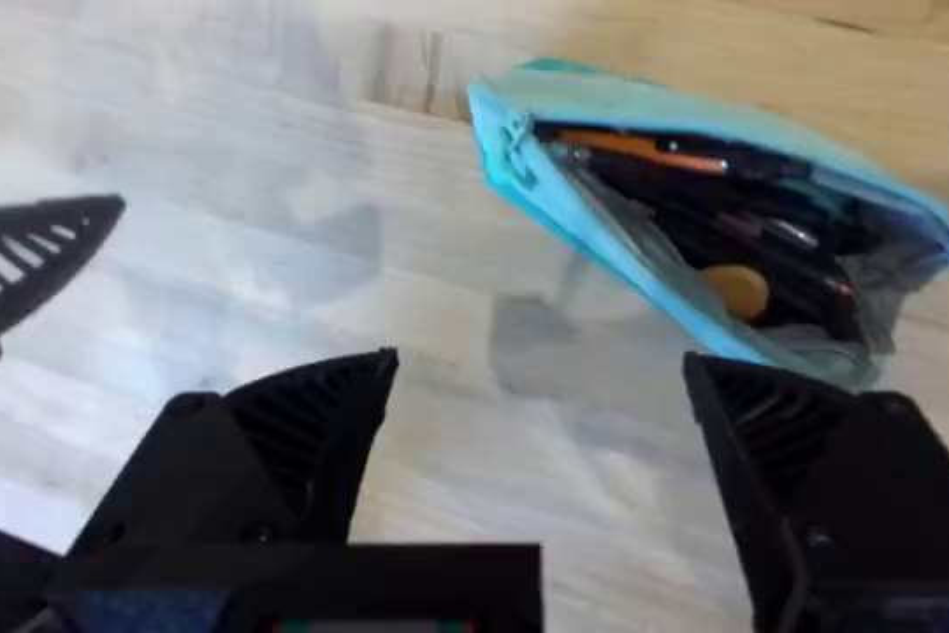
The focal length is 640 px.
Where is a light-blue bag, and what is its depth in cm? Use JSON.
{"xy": [550, 90], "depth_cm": 28.4}
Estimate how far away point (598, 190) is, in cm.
28.2
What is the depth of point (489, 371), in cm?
38.3
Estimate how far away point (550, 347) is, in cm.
37.3
